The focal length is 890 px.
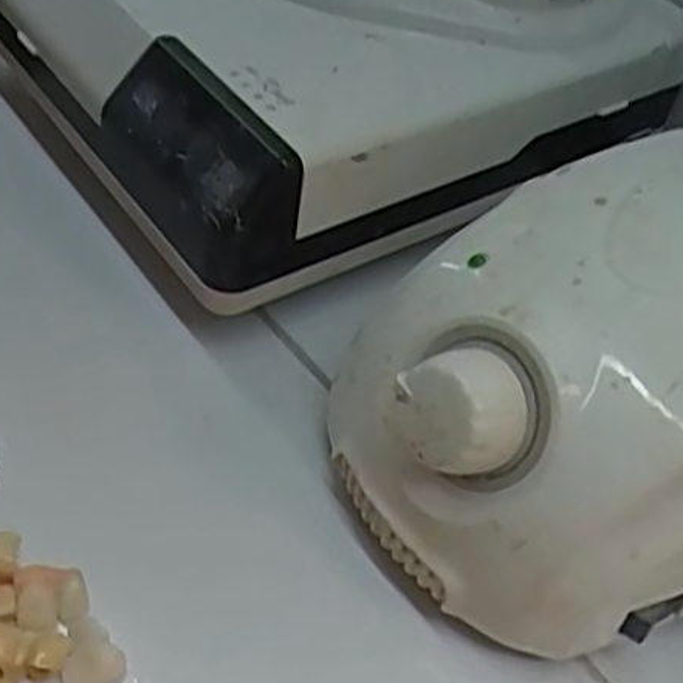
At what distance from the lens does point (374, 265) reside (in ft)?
0.977

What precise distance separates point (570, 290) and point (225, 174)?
0.101 m

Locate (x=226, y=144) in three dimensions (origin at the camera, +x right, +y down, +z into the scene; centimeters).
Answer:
(-3.3, -5.6, 25.3)

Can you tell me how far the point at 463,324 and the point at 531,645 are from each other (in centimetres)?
7.9

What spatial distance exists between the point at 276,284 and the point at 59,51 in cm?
16.7

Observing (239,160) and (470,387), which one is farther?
(239,160)

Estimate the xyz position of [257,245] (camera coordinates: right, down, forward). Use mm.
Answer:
(-24, -27, 252)

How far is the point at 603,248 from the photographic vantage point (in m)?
0.216

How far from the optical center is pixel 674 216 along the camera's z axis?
22.0 centimetres

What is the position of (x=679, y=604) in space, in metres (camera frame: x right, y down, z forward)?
(0.081, 0.063, 0.219)

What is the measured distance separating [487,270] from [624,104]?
140 mm

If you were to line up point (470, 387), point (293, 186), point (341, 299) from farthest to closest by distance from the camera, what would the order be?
1. point (341, 299)
2. point (293, 186)
3. point (470, 387)

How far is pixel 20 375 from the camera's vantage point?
0.543 meters

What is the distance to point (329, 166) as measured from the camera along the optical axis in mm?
249

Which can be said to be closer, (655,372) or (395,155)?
(655,372)

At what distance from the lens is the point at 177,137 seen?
0.259 m

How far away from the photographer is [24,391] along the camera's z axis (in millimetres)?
557

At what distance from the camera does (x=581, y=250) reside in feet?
0.708

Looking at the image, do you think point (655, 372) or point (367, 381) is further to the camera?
point (367, 381)

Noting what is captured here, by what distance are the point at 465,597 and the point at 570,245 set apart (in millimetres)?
88

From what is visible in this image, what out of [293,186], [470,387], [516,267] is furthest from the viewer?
[293,186]

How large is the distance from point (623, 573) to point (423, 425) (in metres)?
0.055

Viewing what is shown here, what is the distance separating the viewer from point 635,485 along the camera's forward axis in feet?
0.639
